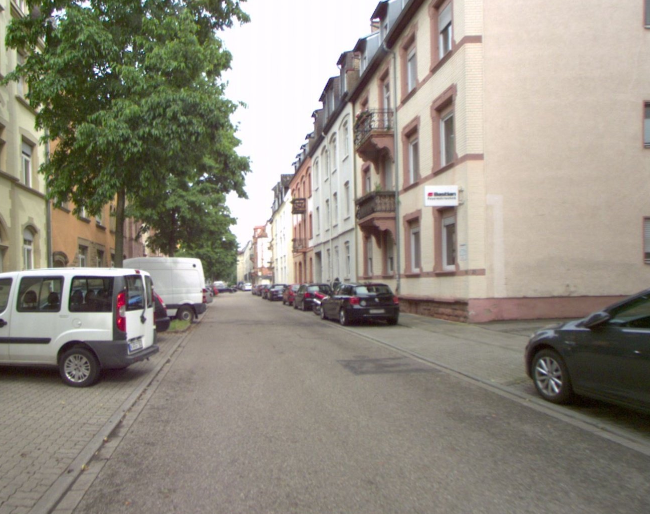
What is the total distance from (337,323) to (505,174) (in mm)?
7117

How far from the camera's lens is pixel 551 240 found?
49.0 feet

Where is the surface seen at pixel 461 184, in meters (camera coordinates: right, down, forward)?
(3.77, -2.07, 14.85)

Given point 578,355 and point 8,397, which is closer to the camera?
point 578,355

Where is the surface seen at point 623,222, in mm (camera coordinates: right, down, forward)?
(8261, -885, 15442)

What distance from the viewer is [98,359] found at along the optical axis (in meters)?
6.01

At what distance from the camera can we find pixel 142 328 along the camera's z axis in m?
6.93

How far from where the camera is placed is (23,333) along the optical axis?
5.96 metres

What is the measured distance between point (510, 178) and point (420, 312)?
212 inches

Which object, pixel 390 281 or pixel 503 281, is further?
pixel 390 281

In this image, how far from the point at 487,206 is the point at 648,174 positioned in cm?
465

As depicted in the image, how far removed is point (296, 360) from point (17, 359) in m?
5.28

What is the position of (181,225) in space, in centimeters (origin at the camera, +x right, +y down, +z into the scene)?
(-1017, -222, 3080)

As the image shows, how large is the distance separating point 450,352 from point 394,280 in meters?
9.97

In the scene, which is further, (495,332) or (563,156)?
(563,156)

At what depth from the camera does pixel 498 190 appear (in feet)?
48.3

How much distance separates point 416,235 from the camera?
1901cm

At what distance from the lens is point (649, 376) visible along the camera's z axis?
4426 mm

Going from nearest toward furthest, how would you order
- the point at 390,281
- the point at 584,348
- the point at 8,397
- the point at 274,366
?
the point at 584,348, the point at 8,397, the point at 274,366, the point at 390,281

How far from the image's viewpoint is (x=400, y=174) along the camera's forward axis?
64.1 feet

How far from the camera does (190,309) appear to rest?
57.4 feet

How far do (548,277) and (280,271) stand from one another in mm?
48235

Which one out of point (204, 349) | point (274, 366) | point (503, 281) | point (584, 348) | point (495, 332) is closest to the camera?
point (584, 348)
